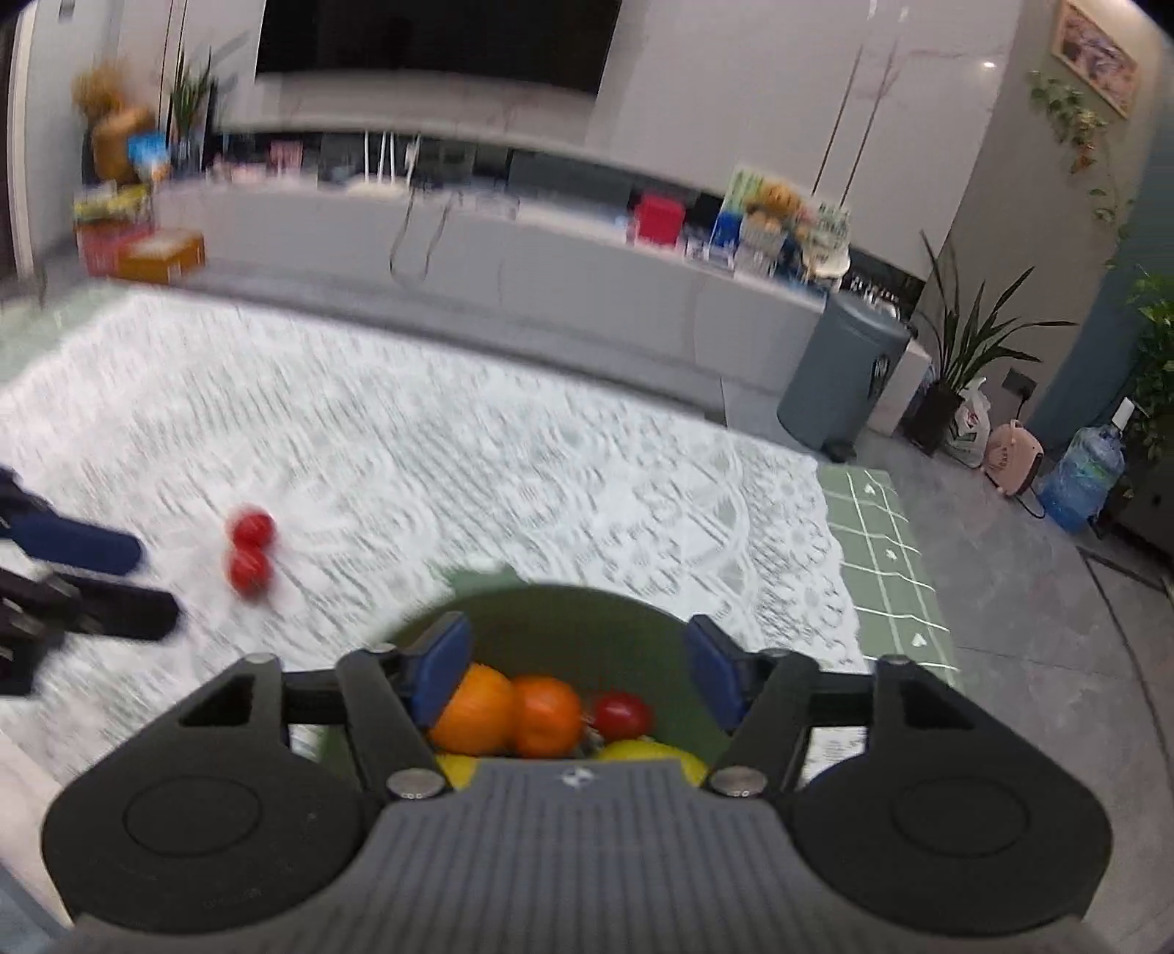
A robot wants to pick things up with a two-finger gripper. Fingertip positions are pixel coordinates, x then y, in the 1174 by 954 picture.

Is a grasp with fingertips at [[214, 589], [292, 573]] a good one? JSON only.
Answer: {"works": true}

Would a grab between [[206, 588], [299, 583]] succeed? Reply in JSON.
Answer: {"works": true}

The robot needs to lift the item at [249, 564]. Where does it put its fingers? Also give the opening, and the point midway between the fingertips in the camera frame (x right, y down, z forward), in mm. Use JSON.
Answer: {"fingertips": [[217, 594], [288, 569]], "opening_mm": 50, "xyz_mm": [-200, 54, 295]}

